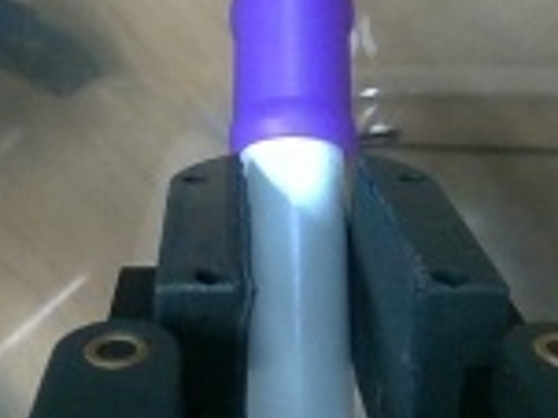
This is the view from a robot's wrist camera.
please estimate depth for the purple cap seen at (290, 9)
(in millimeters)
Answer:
The camera is 116 millimeters from the purple cap seen at (290, 9).
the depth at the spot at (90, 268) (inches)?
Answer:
8.2 inches, roughly.
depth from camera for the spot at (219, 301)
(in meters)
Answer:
About 0.077 meters.
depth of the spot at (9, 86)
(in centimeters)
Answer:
Close to 22.5 centimeters.
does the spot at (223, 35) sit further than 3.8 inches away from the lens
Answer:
yep
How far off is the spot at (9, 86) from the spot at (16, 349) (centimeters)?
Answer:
I get 7.5 centimeters.
